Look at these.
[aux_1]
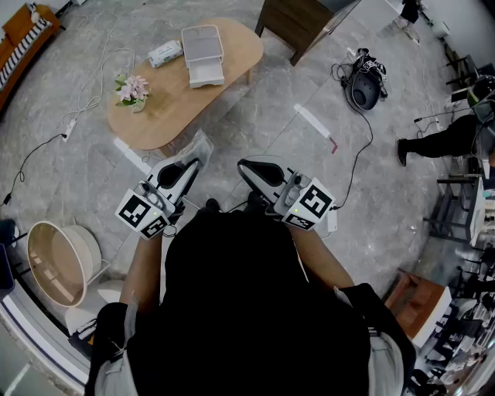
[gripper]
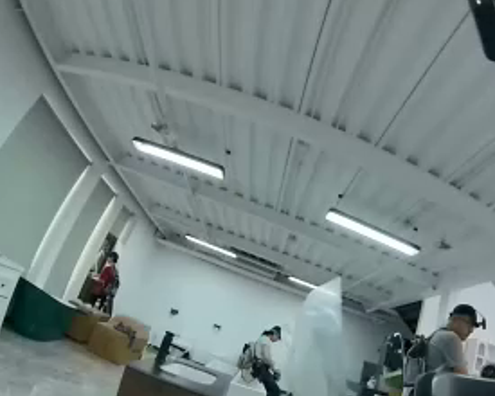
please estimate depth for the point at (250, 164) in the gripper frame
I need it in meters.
Depth: 3.57 m.
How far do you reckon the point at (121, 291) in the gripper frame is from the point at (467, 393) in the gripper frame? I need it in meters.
About 5.81 m, straight-line.
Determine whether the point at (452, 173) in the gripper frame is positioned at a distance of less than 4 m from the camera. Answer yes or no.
yes
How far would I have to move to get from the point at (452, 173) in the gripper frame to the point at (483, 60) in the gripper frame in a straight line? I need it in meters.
I get 1.14 m.
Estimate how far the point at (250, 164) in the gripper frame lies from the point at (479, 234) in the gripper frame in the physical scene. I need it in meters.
Roughly 2.96 m.
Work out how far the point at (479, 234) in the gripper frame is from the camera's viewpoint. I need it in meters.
Close to 2.47 m.
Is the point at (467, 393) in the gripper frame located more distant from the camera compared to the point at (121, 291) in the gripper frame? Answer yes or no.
no
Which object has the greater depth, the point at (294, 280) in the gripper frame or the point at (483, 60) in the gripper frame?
The more distant is the point at (294, 280) in the gripper frame.
